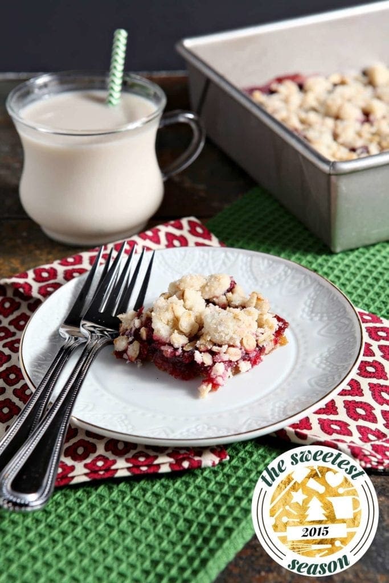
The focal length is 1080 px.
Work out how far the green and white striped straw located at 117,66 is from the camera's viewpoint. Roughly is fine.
approx. 68 cm

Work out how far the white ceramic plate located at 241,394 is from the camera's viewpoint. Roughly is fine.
approx. 53 cm

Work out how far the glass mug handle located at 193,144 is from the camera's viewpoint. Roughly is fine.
approx. 74 cm

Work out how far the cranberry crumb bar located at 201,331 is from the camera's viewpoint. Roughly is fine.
approx. 55 cm

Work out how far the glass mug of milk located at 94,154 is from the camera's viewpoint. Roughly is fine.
approx. 65 cm

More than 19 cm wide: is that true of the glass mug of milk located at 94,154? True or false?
false

